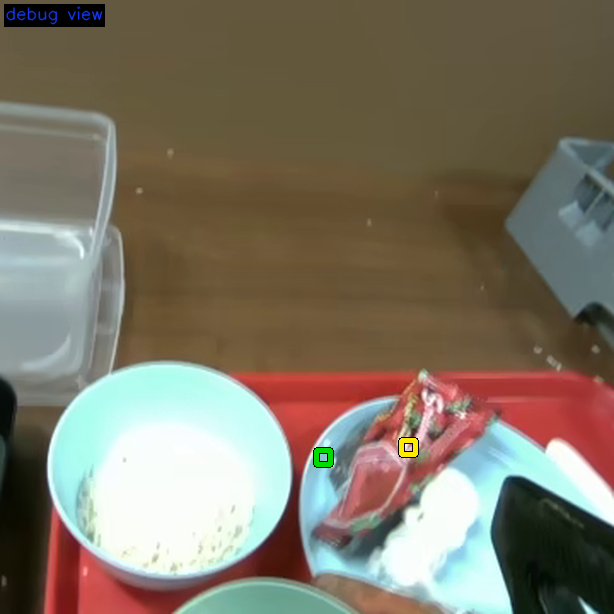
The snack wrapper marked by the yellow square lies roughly 25.3 centimeters from the fingertips.
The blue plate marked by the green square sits 24.3 centimeters from the gripper's fingertips.
